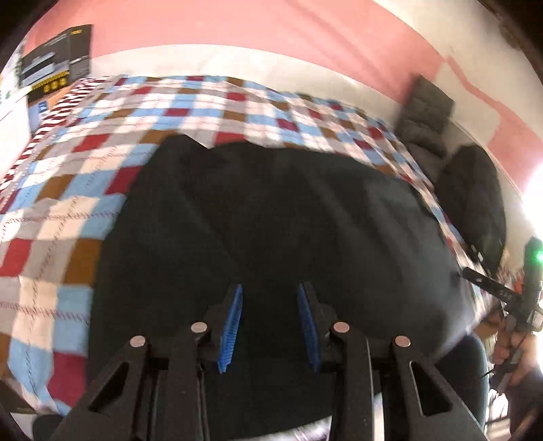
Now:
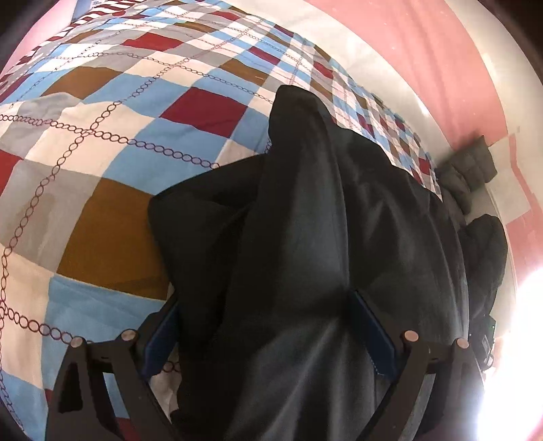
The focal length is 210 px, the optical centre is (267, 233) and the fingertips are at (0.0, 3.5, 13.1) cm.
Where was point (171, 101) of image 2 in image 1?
[108, 183]
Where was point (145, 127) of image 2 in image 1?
[96, 205]
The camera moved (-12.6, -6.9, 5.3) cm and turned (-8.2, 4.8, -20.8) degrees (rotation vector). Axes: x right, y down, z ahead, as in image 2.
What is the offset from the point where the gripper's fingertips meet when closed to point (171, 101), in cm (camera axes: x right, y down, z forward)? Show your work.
Same point in image 1: (108, 183)
Lens distortion: too large to triangulate
Estimated depth ≈ 16.1 cm
Right of the camera ≈ -9.5 cm
Down from the camera ≈ -13.0 cm
Offset = (right, down, depth) - fingertips = (-9.5, -13.0, 16.1) - (0.0, 3.5, 13.1) = (-9.5, -16.5, 3.0) cm
Would closing now pinch that exact spot? no
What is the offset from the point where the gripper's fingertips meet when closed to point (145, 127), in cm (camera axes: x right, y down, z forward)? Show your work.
Same point in image 1: (96, 205)
Lens distortion: too large to triangulate
Estimated depth ≈ 13.6 cm
Right of the camera ≈ -10.2 cm
Down from the camera ≈ -8.8 cm
Offset = (right, down, depth) - fingertips = (-10.2, -8.8, 13.6) - (0.0, 3.5, 13.1) = (-10.2, -12.3, 0.5) cm
Would closing now pinch that exact spot? no
